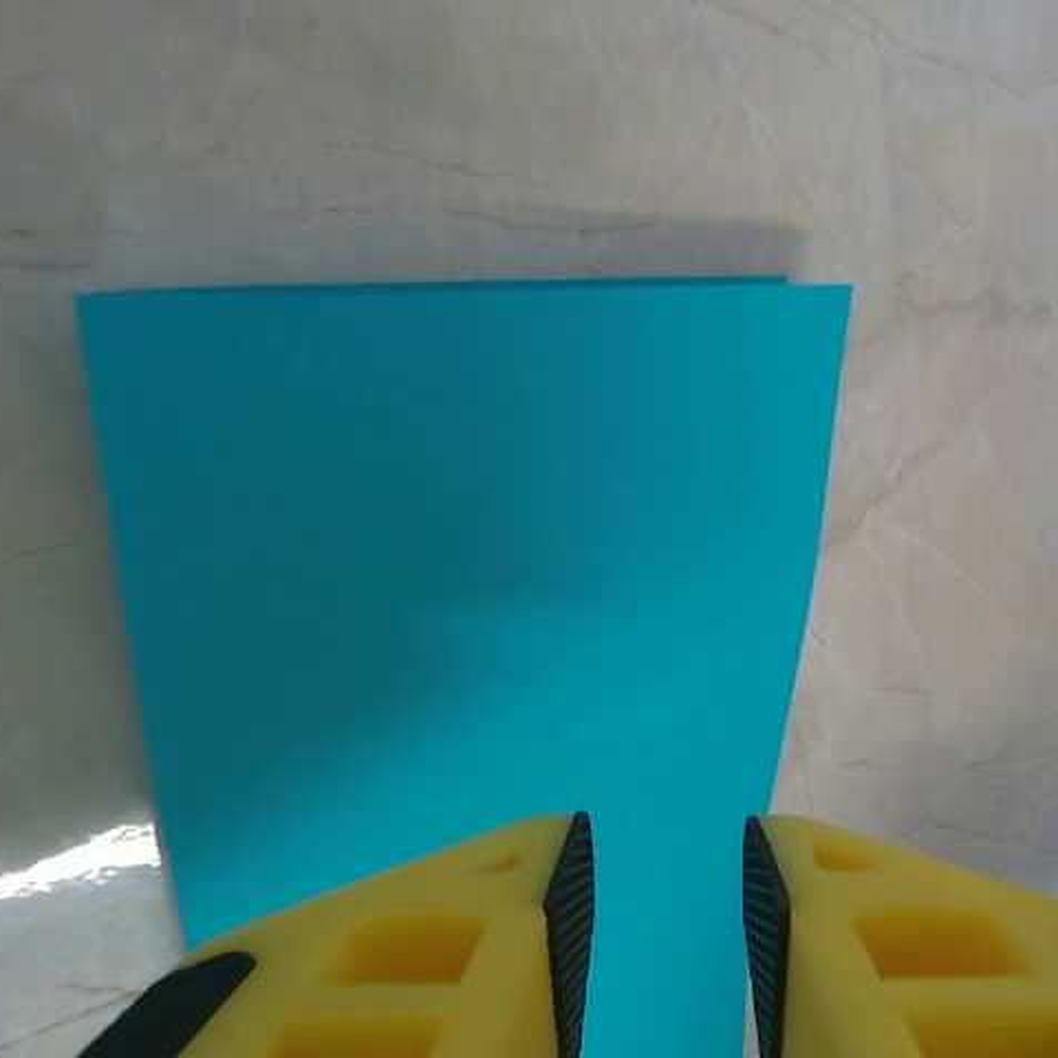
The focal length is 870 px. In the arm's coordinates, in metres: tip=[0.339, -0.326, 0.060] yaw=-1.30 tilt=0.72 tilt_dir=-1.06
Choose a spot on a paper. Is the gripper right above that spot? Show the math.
Paper: pixel (463, 596)
Spot straight below the gripper: (503, 737)
Error right in the image: about -0.005 m
Error up in the image: about 0.022 m
Image right, in the arm's axes = (cos(yaw), sin(yaw)) = (cos(-1.30), sin(-1.30)) = (0.267, -0.964)
Image up, in the arm's axes = (-sin(yaw), cos(yaw)) = (0.964, 0.267)
Move = error right * image right + error up * image up = -0.005 * (0.267, -0.964) + 0.022 * (0.964, 0.267) = (0.020, 0.011) m
New position = tip + move = (0.339, -0.326) + (0.020, 0.011) = (0.359, -0.315) m
Distance to move = sqrt(0.020^2 + 0.011^2) = 0.023 m
Lined up (within 0.02 m)? 0.023 >= 0.02, so no
